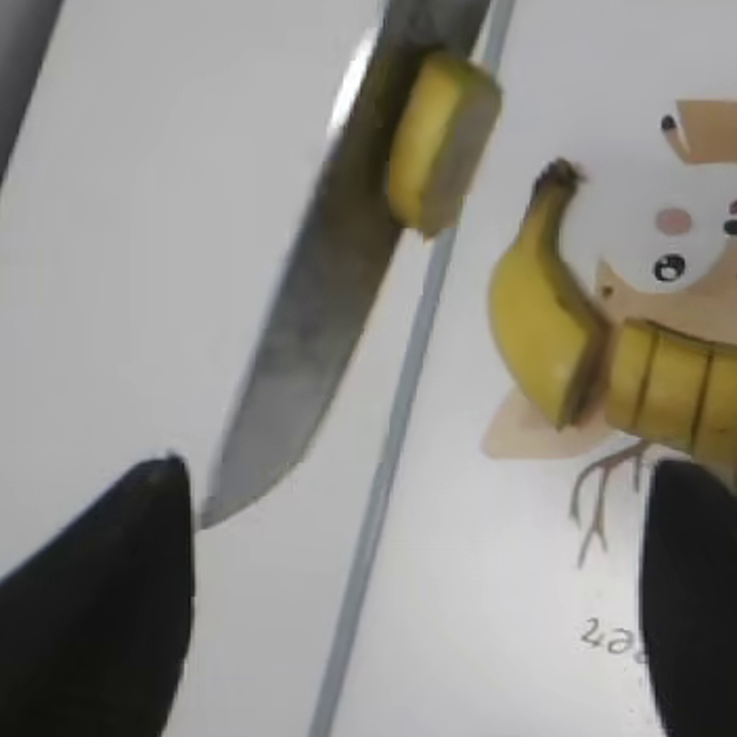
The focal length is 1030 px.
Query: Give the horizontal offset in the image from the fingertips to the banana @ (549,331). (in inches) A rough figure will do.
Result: 2 in right.
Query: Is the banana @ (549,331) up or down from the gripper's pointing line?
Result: Down.
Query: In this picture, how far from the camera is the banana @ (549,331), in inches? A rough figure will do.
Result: 14 in.
